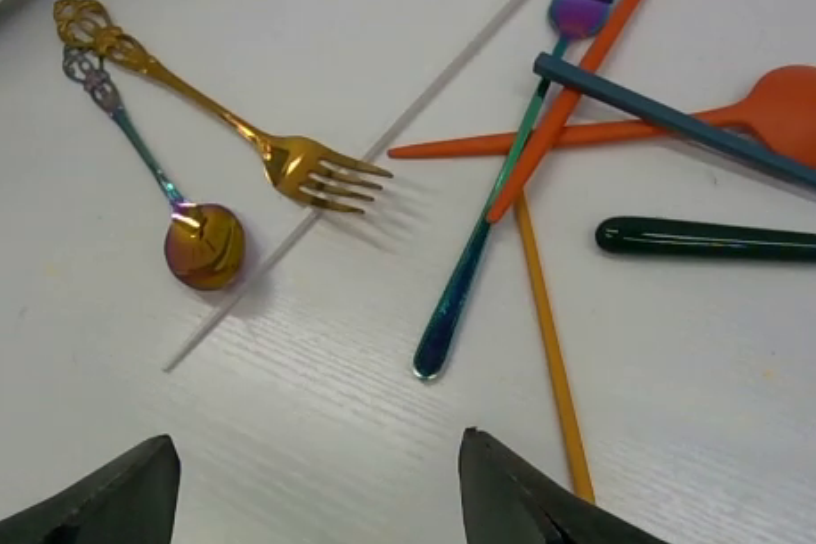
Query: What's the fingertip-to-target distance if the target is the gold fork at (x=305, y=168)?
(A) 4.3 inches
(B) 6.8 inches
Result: B
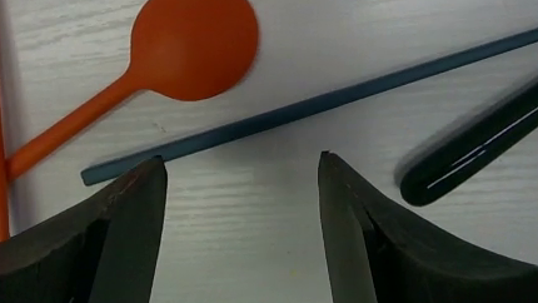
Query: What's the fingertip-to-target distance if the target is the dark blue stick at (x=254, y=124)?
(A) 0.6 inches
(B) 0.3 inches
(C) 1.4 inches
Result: C
